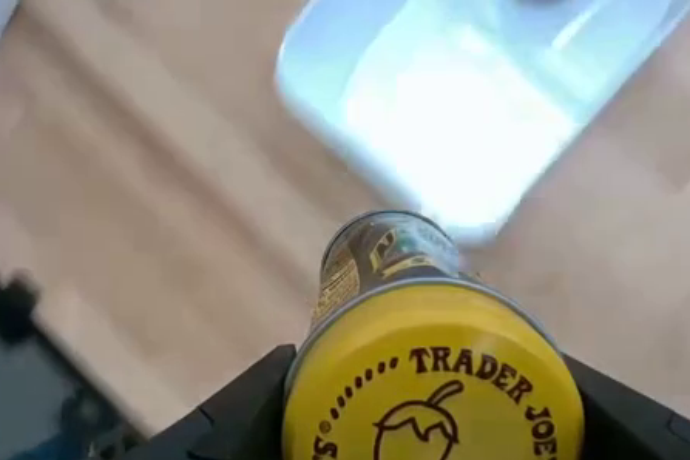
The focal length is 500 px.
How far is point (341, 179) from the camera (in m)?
0.326
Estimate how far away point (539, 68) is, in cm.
28.9
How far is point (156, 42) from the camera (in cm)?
34.2
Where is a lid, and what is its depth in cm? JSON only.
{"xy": [436, 422], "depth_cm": 7.4}
